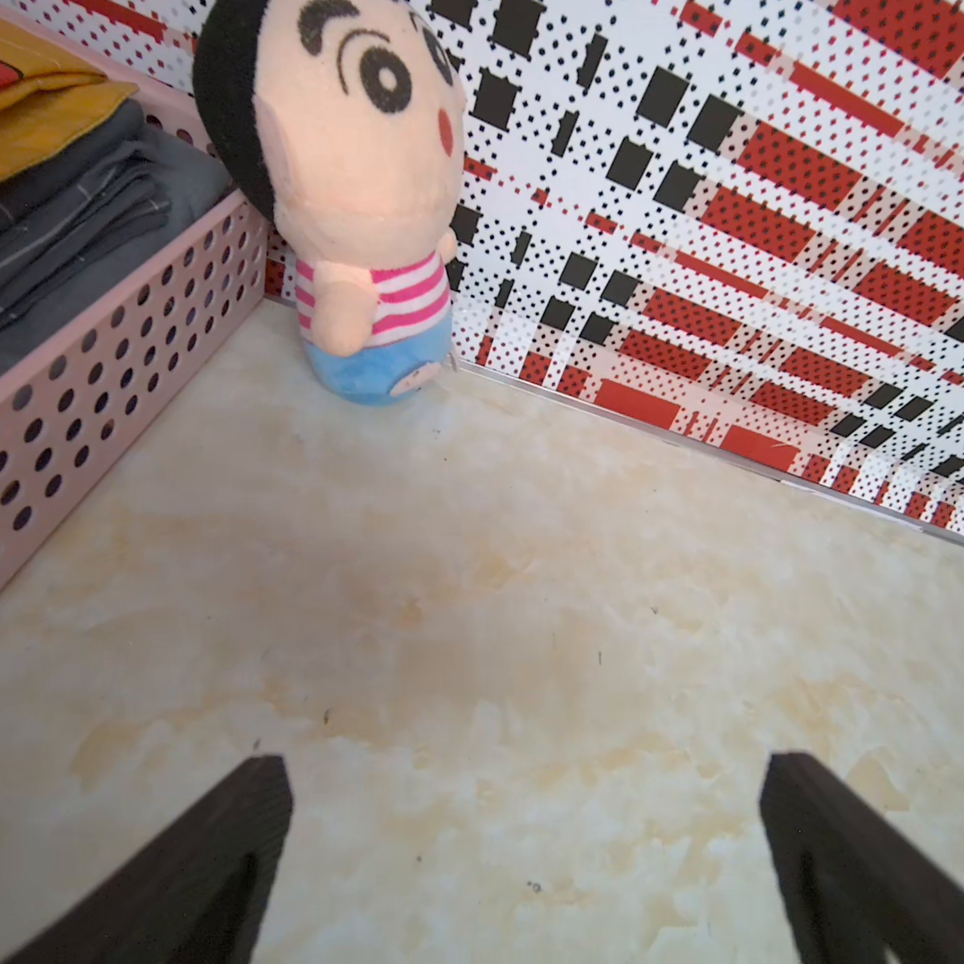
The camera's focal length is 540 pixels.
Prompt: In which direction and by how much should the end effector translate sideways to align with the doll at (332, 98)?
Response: 6.7 cm left

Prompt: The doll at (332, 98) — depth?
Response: 19.2 cm

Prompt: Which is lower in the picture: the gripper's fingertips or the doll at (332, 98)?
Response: the gripper's fingertips

